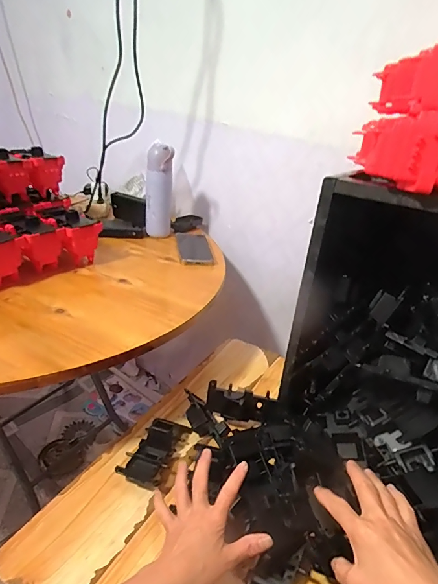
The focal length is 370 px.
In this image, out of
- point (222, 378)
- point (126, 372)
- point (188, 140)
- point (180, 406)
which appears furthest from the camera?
point (126, 372)

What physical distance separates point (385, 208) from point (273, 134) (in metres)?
0.413

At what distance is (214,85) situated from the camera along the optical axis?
3.310 ft

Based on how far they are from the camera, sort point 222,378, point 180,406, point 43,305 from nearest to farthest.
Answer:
point 43,305, point 180,406, point 222,378

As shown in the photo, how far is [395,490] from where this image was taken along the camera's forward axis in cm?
40.1

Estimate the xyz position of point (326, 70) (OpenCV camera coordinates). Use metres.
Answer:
(0.225, -0.461, 0.827)

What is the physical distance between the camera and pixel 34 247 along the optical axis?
27.28 inches

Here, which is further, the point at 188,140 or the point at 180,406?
the point at 188,140

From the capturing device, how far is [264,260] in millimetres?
1033

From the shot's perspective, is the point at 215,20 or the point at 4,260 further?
the point at 215,20

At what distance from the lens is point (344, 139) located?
2.772ft

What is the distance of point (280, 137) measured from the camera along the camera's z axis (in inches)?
36.88

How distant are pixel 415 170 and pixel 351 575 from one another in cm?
42.2

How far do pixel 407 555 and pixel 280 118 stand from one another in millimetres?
886

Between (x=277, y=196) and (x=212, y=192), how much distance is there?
0.210m

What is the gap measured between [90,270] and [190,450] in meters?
0.420

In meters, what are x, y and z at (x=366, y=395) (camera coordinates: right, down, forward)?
(0.231, 0.164, 0.569)

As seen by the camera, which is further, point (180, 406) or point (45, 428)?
point (45, 428)

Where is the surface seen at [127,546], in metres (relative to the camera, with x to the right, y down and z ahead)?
(-0.120, 0.337, 0.448)

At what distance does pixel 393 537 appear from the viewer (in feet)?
1.062

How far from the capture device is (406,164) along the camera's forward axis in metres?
0.428

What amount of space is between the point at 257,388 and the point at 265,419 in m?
0.106

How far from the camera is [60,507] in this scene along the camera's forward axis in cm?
49.1
